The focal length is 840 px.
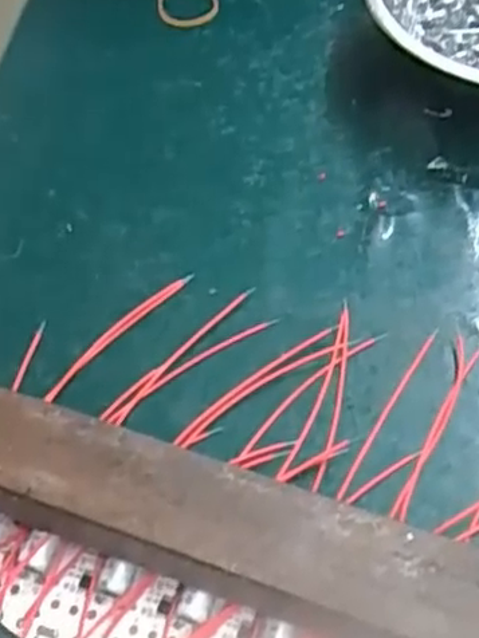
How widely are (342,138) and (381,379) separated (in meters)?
0.11

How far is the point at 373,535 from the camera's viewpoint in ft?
0.80

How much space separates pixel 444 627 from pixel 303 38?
0.875ft

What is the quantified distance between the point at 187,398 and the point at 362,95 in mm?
158

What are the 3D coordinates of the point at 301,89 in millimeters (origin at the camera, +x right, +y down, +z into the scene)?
(27, -102, 367)

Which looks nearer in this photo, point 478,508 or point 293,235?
point 478,508

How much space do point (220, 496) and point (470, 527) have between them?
0.255 ft

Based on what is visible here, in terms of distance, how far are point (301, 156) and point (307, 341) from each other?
0.295 ft

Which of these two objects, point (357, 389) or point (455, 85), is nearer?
point (357, 389)

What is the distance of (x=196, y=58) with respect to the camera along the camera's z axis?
0.38 meters

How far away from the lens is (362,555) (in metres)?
0.24

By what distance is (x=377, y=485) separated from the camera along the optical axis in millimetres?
271

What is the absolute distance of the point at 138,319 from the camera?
30.9cm

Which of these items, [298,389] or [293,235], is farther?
[293,235]

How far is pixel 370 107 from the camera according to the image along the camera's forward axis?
0.36 metres

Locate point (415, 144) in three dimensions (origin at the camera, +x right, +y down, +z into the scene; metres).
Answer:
(0.073, -0.073, 0.342)

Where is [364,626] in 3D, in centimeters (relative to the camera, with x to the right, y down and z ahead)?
(3.4, 8.2, 22.7)

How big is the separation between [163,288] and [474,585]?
0.15m

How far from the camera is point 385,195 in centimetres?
33.0

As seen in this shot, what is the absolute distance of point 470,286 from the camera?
0.30 m

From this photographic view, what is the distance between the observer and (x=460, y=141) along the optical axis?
34.1cm

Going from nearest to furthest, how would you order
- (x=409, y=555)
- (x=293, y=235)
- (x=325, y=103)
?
1. (x=409, y=555)
2. (x=293, y=235)
3. (x=325, y=103)

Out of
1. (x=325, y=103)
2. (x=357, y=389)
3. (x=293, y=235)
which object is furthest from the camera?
(x=325, y=103)
